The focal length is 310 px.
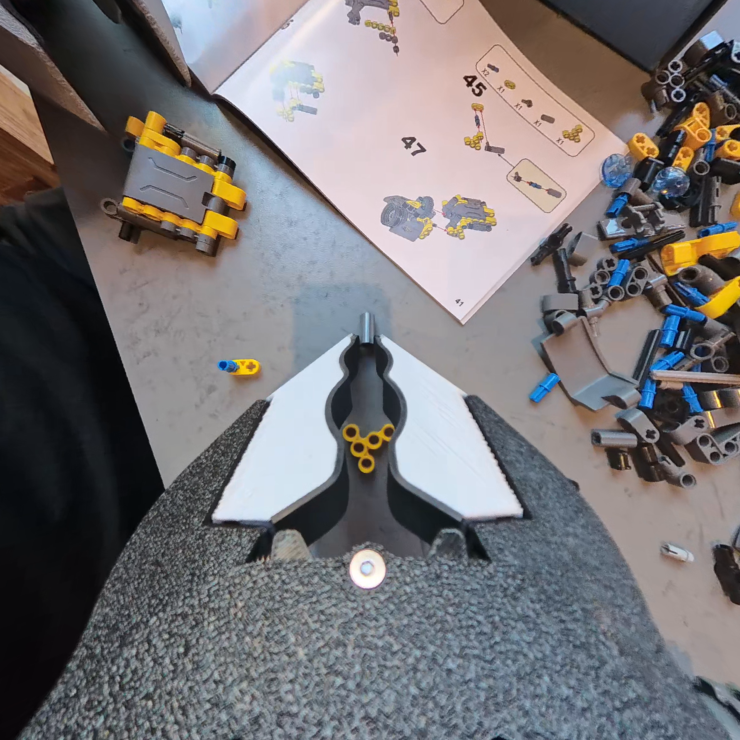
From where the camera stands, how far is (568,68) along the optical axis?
0.538 ft

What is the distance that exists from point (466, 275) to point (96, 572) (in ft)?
0.862

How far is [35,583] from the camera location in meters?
0.153

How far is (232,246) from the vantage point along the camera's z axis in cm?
16.2

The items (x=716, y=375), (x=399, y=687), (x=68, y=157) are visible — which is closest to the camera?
(x=399, y=687)

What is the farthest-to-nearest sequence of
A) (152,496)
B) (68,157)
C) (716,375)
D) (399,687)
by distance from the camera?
(152,496) → (68,157) → (716,375) → (399,687)

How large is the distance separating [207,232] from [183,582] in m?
0.152

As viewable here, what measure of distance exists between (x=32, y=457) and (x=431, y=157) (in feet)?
0.824

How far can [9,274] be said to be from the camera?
192mm

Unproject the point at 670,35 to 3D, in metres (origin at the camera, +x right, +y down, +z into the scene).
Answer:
(0.142, -0.158, 0.147)

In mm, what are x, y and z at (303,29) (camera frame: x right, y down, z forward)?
(-34, -172, 157)

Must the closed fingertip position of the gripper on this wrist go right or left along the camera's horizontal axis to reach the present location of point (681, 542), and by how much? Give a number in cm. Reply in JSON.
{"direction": "right", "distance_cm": 14.5}

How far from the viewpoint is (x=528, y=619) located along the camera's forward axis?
0.151ft

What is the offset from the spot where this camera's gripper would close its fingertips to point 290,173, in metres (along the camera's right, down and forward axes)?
(-0.042, -0.090, 0.012)

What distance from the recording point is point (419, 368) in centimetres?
11.1

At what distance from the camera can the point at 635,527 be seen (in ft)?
0.476

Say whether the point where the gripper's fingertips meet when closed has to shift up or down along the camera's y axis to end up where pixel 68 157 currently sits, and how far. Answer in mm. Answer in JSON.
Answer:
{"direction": "up", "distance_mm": 101}

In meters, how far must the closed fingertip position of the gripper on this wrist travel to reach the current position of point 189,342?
0.092

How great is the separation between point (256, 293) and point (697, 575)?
0.815ft

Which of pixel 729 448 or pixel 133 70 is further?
pixel 133 70

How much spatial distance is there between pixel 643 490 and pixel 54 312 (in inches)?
13.45

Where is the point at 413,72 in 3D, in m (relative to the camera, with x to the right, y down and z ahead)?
(0.022, -0.151, 0.158)

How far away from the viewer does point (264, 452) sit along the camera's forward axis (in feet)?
0.254

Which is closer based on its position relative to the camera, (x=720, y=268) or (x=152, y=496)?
(x=720, y=268)

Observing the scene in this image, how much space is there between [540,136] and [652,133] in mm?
57

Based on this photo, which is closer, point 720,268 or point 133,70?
point 720,268

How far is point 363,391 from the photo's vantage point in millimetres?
154
